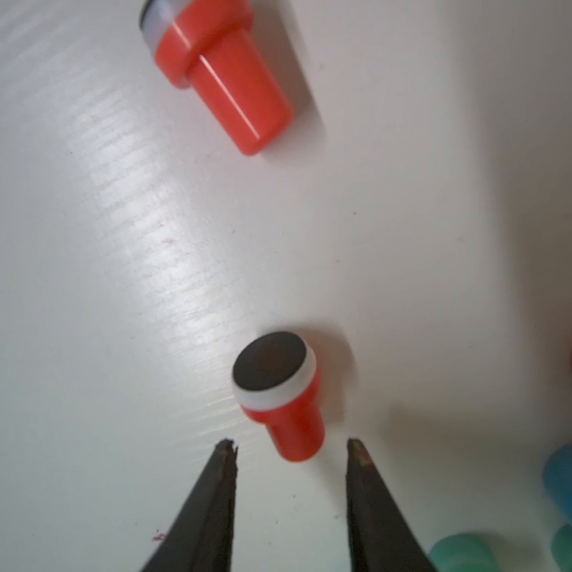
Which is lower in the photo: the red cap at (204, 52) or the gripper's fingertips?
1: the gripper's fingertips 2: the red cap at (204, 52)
1
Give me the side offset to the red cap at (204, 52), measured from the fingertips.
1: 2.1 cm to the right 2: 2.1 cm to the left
2
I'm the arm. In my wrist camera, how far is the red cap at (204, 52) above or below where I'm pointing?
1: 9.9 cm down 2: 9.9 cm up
2
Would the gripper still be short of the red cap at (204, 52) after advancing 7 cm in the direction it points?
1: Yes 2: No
2
